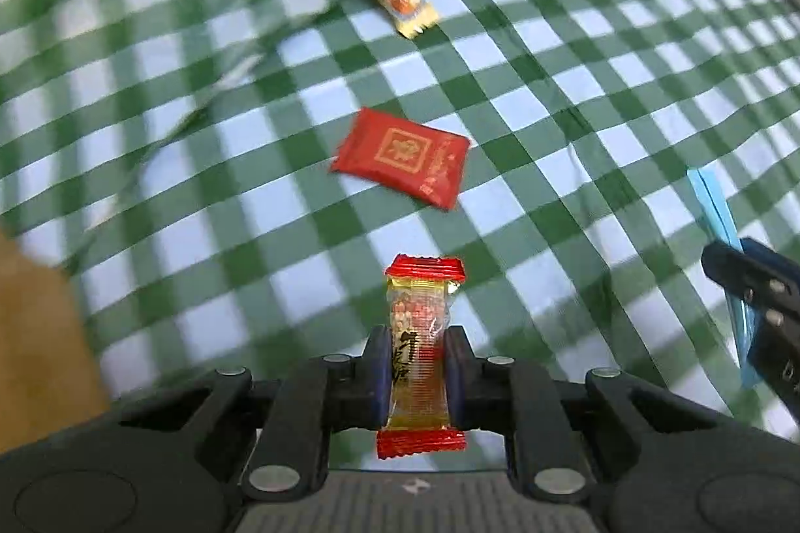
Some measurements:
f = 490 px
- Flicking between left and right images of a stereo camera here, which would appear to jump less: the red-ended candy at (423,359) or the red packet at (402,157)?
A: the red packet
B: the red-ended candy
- A
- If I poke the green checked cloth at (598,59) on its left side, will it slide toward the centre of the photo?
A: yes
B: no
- B
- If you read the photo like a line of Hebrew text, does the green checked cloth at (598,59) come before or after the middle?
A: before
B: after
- A
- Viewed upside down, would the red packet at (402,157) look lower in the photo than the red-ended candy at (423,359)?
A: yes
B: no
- A
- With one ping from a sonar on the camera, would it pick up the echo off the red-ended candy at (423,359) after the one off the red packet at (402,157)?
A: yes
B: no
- B
